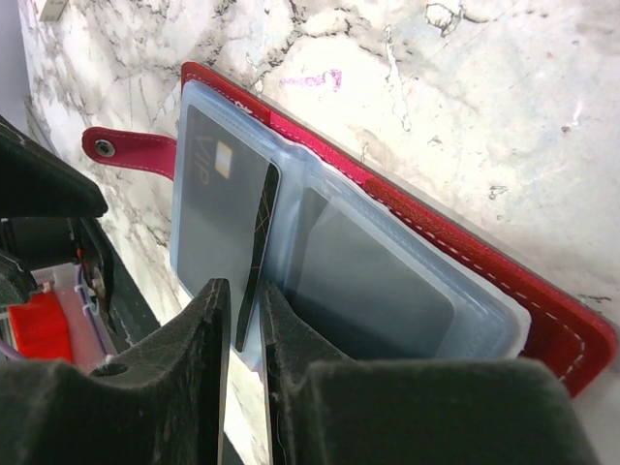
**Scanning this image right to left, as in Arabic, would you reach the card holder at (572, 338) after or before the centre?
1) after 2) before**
2) before

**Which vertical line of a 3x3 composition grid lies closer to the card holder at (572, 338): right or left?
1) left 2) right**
2) right

